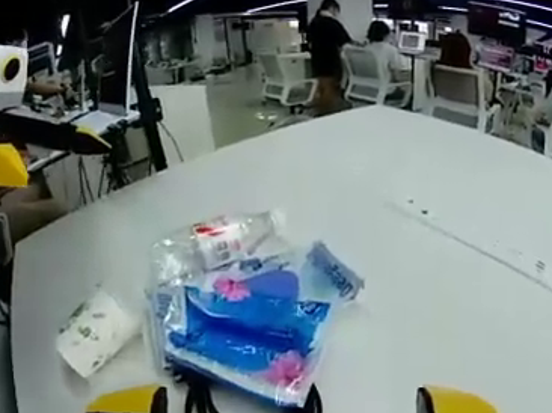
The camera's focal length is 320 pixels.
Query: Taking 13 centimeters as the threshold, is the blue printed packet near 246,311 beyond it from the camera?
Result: yes
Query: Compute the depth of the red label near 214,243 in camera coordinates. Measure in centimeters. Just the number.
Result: 35.3
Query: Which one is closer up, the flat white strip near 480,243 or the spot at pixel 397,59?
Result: flat white strip near 480,243
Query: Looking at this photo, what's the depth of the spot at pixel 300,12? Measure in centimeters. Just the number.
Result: 523.4
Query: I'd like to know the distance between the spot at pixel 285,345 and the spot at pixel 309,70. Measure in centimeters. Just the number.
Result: 372.3
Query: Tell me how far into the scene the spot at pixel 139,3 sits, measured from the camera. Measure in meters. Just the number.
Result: 0.501
